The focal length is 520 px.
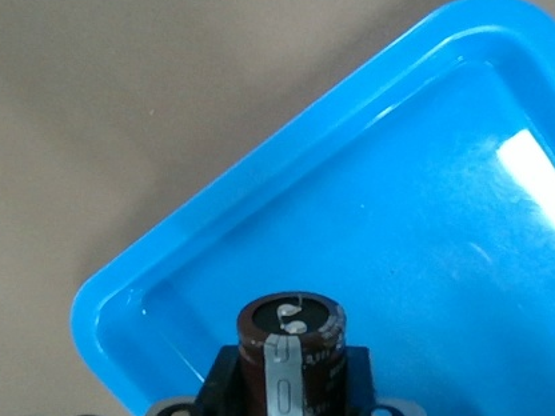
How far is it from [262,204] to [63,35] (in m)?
0.123

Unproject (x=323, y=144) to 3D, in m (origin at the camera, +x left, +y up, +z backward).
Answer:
(-0.019, 0.026, -0.213)

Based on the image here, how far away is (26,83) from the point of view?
26.3 centimetres

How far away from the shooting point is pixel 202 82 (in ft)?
0.800

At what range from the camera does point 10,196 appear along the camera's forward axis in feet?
0.931

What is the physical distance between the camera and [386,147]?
0.233 m

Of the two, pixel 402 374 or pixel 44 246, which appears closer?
pixel 402 374

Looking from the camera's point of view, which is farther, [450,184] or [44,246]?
[44,246]

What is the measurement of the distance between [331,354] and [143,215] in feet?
0.537

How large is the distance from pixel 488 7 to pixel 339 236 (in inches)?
4.76

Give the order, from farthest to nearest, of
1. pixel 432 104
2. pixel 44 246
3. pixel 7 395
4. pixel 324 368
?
1. pixel 7 395
2. pixel 44 246
3. pixel 432 104
4. pixel 324 368

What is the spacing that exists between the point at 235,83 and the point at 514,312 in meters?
0.173

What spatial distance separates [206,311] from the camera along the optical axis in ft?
0.911

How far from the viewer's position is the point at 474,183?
9.01 inches

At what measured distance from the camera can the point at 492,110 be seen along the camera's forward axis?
0.218 meters

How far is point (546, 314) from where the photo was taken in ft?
0.787

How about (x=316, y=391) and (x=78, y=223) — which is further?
(x=78, y=223)

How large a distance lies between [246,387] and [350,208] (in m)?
0.121

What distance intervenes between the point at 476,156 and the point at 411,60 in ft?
0.200

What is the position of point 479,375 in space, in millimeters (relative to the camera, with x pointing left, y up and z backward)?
(-103, -86, -256)

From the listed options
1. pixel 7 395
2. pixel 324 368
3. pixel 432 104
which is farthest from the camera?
pixel 7 395

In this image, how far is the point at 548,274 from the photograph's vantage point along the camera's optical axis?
234mm

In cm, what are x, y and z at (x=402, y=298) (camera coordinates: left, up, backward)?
(-6.2, -4.5, -25.2)
